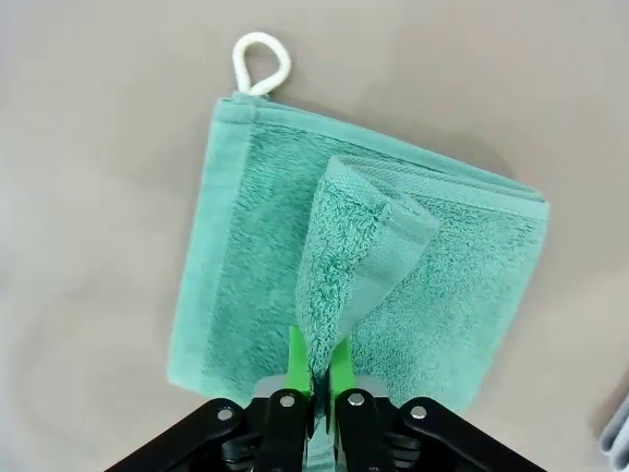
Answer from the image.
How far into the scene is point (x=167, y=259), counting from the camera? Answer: 8.2 inches
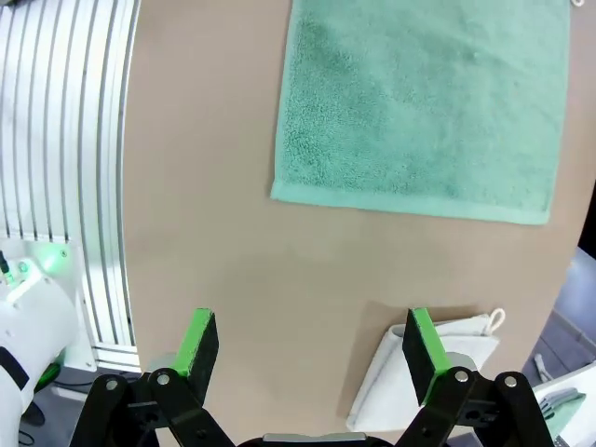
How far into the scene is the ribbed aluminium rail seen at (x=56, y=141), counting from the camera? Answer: 14.0 inches
